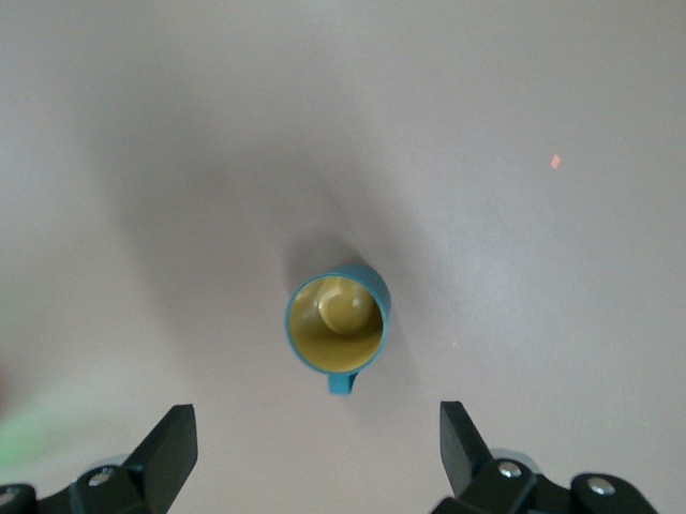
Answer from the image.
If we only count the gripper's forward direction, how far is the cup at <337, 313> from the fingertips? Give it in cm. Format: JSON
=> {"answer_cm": 24.2}
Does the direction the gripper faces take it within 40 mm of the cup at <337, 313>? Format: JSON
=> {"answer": true}
